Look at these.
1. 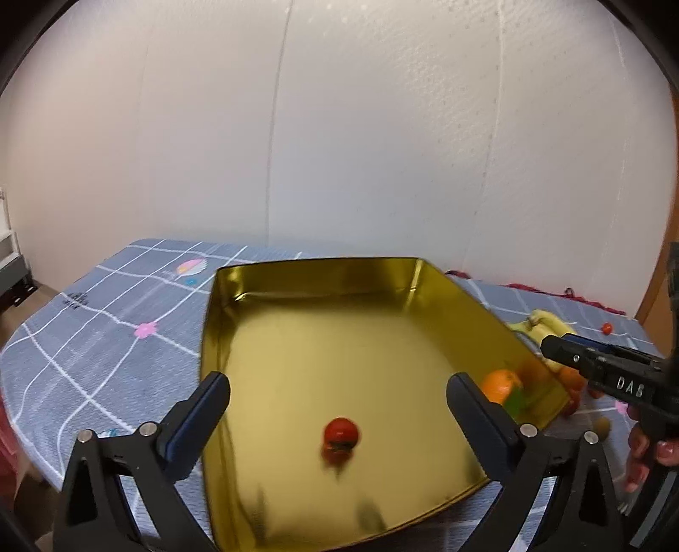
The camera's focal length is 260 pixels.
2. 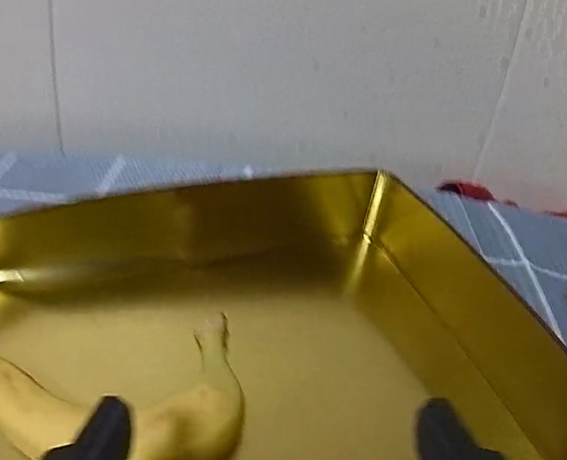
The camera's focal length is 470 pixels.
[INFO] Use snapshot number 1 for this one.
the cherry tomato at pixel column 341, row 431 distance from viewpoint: 15.3 cm
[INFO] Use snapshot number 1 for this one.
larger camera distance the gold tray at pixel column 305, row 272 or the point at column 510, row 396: The gold tray at pixel column 305, row 272
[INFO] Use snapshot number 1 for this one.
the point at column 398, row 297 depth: 35.3 cm
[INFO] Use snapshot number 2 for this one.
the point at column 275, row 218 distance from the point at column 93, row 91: 22.7 cm
